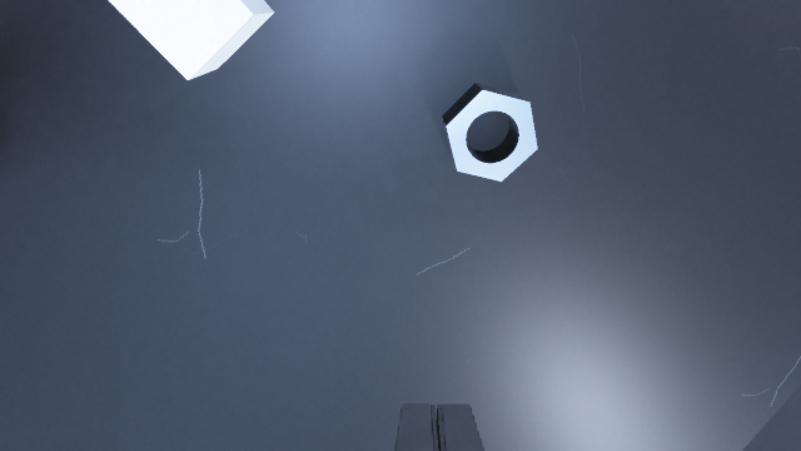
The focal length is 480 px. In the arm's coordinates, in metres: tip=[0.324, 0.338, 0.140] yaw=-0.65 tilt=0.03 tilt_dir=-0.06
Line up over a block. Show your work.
Block: at (195, 29)
Spot straight below the gripper: (414, 230)
Offset right in the picture ≈ -0.086 m
Offset up in the picture ≈ 0.104 m
Picture right, in the arm's axes = (cos(yaw), sin(yaw)) = (cos(-0.65), sin(-0.65)) = (0.796, -0.605)
Picture up, in the arm's axes = (-sin(yaw), cos(yaw)) = (0.605, 0.796)
Move = offset right × picture right + offset up × picture up = -0.086 × (0.796, -0.605) + 0.104 × (0.605, 0.796) = (-0.006, 0.135) m
Goal = tip + move = (0.324, 0.338) + (-0.006, 0.135) = (0.318, 0.473) m
Distance to move = √((-0.006)² + 0.135²) = 0.135 m
Lined up before the move (within 0.02 m)? 0.135 ≥ 0.02, so no
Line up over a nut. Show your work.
Nut: at (511, 144)
Spot straight below the gripper: (414, 230)
Offset right in the picture ≈ 0.045 m
Offset up in the picture ≈ 0.052 m
Picture right, in the arm's axes = (cos(yaw), sin(yaw)) = (cos(-0.65), sin(-0.65)) = (0.796, -0.605)
Picture up, in the arm's axes = (-sin(yaw), cos(yaw)) = (0.605, 0.796)
Move = offset right × picture right + offset up × picture up = 0.045 × (0.796, -0.605) + 0.052 × (0.605, 0.796) = (0.067, 0.014) m
Goal = tip + move = (0.324, 0.338) + (0.067, 0.014) = (0.391, 0.352) m
Distance to move = √(0.067² + 0.014²) = 0.068 m
Lined up before the move (within 0.02 m)? 0.068 ≥ 0.02, so no
